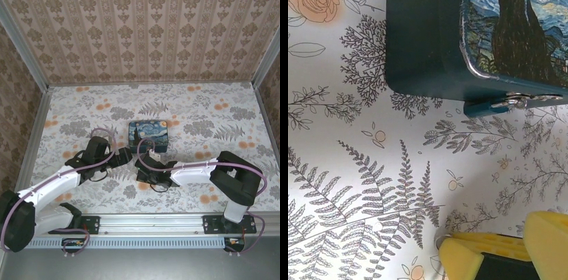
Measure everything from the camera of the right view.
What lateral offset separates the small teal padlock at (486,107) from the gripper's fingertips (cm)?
right 5.7
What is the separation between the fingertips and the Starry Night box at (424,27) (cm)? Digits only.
9.7
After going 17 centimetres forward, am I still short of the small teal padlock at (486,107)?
no
